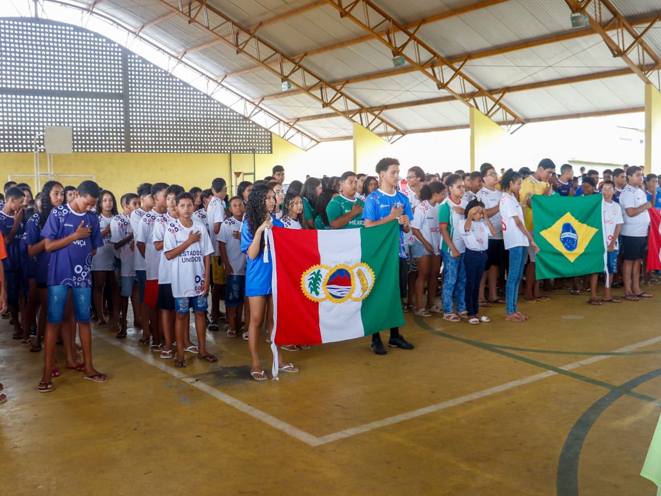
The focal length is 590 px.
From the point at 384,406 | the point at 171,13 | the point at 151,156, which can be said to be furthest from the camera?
the point at 151,156

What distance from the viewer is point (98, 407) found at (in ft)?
13.5

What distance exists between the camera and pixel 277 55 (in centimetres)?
1982

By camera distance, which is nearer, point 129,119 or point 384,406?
point 384,406

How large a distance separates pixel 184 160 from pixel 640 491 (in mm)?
21973

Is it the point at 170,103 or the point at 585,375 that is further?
the point at 170,103

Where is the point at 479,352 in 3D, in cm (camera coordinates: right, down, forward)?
(133, 94, 530)

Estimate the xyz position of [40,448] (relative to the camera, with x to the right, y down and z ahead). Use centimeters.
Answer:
(-168, 117, 343)

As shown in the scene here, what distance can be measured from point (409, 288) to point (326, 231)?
290 centimetres

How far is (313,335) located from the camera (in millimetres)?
4931

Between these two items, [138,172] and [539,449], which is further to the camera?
[138,172]

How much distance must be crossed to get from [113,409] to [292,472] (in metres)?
1.64

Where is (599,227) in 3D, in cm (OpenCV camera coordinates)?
(347, -27, 763)

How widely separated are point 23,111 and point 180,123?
5533 millimetres

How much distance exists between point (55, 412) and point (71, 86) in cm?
1913

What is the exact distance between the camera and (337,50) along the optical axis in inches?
714

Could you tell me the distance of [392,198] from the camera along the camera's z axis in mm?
5466

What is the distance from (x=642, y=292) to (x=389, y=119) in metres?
15.8

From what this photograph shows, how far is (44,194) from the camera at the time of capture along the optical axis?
5.20 meters

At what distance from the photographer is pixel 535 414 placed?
3812mm

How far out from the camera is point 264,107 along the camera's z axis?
80.9 ft

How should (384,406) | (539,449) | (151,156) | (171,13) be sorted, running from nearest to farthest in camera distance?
1. (539,449)
2. (384,406)
3. (171,13)
4. (151,156)

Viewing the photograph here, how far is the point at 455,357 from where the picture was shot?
5.18 m
